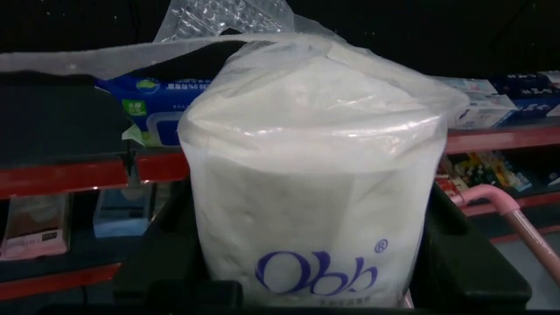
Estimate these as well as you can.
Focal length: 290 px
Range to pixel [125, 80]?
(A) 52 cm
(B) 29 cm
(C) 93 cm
B
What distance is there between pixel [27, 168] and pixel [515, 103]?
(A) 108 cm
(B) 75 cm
B
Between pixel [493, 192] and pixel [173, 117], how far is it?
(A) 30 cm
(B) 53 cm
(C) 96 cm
B
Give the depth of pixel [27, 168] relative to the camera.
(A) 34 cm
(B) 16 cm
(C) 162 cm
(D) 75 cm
A
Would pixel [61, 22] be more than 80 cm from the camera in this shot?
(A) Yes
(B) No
B
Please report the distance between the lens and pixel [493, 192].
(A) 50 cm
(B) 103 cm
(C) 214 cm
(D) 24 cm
A
